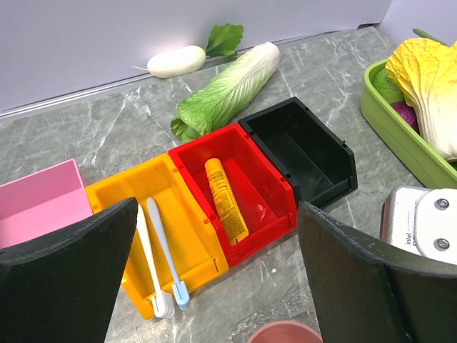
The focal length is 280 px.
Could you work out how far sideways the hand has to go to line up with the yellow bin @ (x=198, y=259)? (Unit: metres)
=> left: 0.036
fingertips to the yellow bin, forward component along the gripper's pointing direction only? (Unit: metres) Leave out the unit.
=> 0.075
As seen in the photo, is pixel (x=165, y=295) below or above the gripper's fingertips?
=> below
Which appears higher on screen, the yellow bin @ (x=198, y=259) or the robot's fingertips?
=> the robot's fingertips
